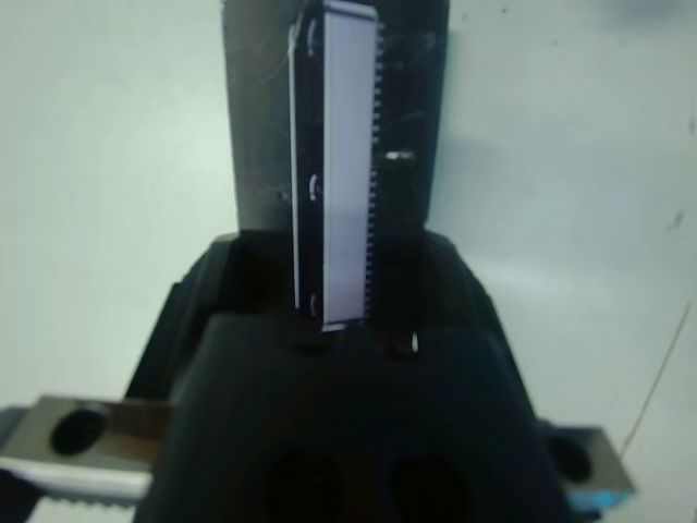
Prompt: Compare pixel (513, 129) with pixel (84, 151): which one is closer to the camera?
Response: Pixel (513, 129).

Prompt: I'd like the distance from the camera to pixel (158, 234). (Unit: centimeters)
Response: About 20.3 cm.

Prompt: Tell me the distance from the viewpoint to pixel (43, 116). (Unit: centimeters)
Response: About 20.5 cm.

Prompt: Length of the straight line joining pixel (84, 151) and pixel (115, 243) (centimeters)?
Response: About 6.2 cm.

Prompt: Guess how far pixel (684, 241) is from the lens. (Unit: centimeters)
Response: About 16.8 cm.

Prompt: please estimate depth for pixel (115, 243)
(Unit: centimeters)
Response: About 20.7 cm.

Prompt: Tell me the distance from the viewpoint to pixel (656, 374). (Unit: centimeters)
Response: About 17.6 cm.

